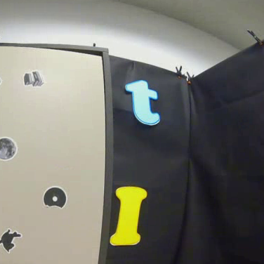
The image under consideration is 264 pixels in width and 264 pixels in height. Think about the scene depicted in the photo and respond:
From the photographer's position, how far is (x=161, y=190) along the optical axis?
110.7 cm

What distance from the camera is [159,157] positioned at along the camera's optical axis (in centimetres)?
115.5

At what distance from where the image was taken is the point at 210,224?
0.95 meters

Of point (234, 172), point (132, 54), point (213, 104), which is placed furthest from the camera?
point (132, 54)

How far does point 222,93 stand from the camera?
3.544 ft

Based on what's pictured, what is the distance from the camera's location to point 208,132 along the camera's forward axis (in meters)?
1.12

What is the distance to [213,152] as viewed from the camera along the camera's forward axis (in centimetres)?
106.3

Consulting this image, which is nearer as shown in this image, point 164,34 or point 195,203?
point 195,203

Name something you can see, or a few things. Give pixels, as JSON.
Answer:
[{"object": "cabinet door", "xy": [19, 260]}]

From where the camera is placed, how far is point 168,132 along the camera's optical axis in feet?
3.98

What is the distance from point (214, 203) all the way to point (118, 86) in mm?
784

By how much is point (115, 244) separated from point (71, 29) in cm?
138.1

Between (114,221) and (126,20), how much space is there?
151.8cm

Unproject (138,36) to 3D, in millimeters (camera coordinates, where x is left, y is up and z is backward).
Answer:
(-111, 778, -1513)

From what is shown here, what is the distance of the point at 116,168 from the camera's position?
103.6cm

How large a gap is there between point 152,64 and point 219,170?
2.833ft

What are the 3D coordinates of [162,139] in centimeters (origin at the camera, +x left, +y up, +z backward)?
(-16.1, -4.2, -118.6)

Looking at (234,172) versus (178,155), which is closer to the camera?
(234,172)
